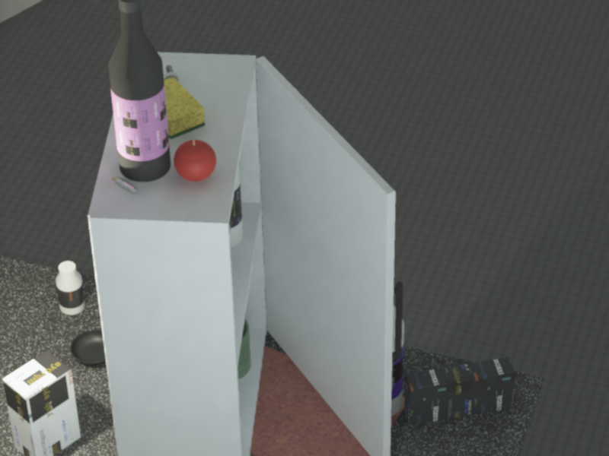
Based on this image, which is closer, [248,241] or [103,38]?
[248,241]

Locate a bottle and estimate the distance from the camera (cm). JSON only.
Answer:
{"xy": [70, 289], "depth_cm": 336.8}

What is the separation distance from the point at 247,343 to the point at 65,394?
333 mm

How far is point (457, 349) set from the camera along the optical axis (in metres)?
4.571

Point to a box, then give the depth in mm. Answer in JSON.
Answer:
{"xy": [42, 406], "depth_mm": 3069}

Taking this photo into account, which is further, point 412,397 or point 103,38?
point 103,38

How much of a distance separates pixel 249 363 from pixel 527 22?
101.56 inches

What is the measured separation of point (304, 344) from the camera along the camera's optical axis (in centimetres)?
322.6

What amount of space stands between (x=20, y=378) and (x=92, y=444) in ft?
0.639

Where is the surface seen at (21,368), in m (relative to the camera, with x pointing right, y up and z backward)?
(-0.463, -0.230, -3.078)

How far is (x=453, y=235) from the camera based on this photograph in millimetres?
4881

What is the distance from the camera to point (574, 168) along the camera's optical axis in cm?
507.7

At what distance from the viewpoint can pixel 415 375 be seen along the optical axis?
3.158 meters

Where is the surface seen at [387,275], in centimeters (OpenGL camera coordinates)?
(12.5, -7.1, -282.3)

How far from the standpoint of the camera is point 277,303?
3.273 m

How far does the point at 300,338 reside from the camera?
10.613 feet

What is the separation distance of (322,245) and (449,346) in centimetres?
163.5

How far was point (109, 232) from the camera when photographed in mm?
2701

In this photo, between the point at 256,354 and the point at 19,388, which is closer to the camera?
the point at 19,388
